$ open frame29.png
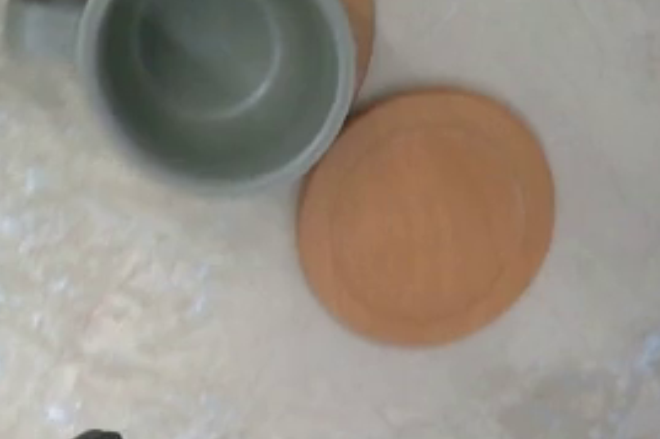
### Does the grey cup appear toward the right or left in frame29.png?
left

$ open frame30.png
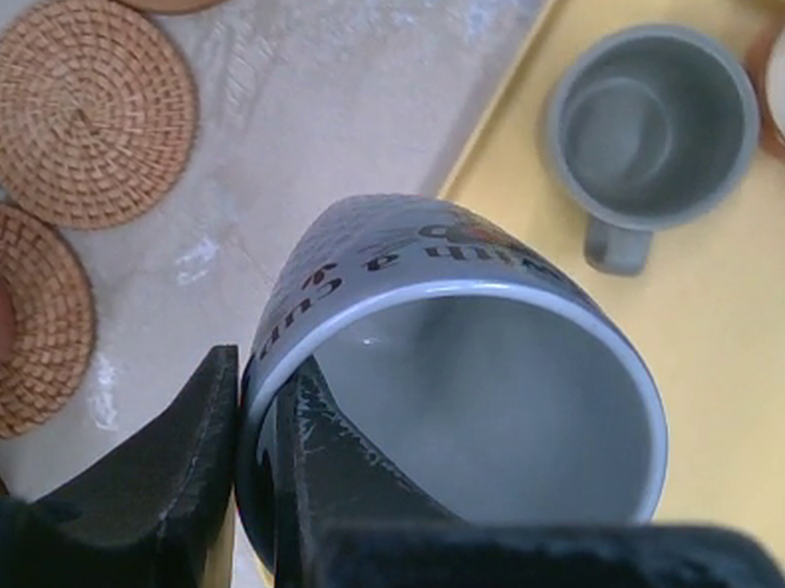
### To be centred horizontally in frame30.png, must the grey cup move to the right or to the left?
left

